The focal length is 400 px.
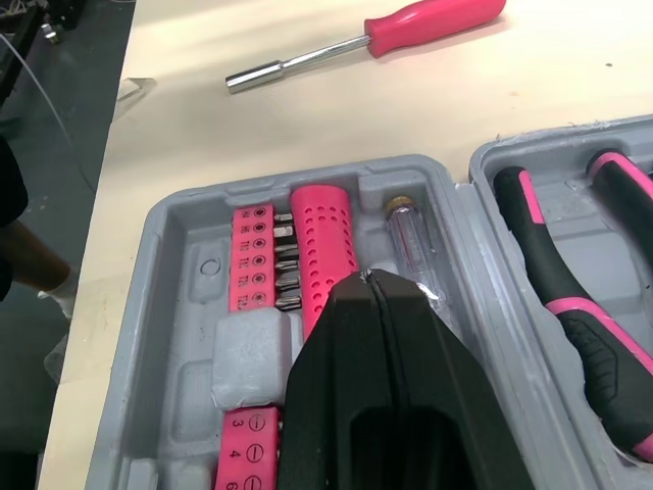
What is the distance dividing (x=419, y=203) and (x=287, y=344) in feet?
0.26

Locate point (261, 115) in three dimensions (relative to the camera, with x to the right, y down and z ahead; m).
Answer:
(-0.039, -0.076, 0.231)

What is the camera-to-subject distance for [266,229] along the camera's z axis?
6.15 inches

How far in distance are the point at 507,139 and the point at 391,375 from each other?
0.452 ft

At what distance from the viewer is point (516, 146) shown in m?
0.16

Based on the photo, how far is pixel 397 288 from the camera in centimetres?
8.1

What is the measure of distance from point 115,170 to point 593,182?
0.23 metres

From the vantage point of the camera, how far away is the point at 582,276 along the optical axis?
5.42 inches

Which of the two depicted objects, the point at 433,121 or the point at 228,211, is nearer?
the point at 228,211

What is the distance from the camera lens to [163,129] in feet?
0.78

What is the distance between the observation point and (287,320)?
5.28 inches

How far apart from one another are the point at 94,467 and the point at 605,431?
0.453 ft

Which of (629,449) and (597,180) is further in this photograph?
(597,180)

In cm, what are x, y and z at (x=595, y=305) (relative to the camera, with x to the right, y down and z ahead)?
(8.2, 1.8, 12.3)

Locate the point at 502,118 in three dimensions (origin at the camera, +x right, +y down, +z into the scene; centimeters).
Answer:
(8.9, -6.6, 20.5)

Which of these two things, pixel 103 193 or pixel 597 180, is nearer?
pixel 597 180

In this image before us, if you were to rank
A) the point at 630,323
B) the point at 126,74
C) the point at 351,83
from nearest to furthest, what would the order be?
the point at 630,323, the point at 351,83, the point at 126,74

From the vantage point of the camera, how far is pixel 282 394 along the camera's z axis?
117 millimetres

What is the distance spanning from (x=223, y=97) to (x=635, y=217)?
22.1cm

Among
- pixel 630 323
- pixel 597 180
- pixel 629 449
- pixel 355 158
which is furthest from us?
pixel 355 158

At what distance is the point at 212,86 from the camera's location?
0.842ft

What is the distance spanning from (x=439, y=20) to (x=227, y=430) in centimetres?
24.3

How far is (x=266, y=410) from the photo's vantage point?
0.12 meters
